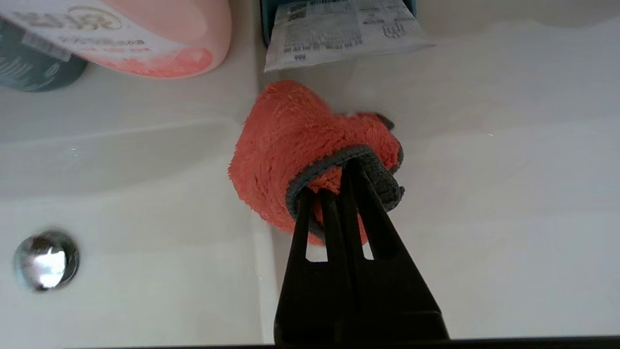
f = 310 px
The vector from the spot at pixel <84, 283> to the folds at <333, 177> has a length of 0.405 m.
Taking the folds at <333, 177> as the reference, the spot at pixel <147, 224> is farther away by 0.235 m.
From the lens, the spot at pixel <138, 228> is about 0.360 m away.
